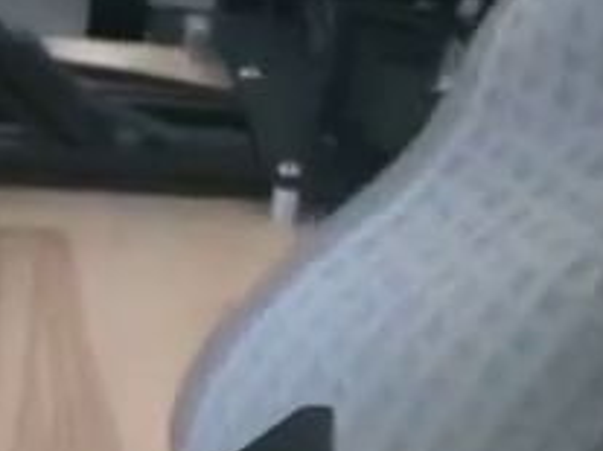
### As seen in the photo, which lies farther from the camera: the surface at (x=237, y=205) or the hanging cloth @ (x=598, y=304)?
The surface at (x=237, y=205) is the more distant one.

### How far back from the lens is the surface at (x=560, y=216)?
I'd say 13.4 cm.

### Of the surface at (x=569, y=333) and the surface at (x=313, y=129), which lies nearer to the camera?
That would be the surface at (x=569, y=333).

### What depth would a depth sensor at the camera report for the surface at (x=517, y=318)?
13.1 cm from the camera.

### Checking: how far is the surface at (x=575, y=414) from my camera right now?
12.5 cm or so.

### Along the viewing direction, how far away is the surface at (x=493, y=146)?
About 14.1 cm from the camera.

### Taking depth into account, what's the distance between the surface at (x=493, y=146) and the hanging cloth @ (x=598, y=304)?
Somewhere around 2.9 cm.

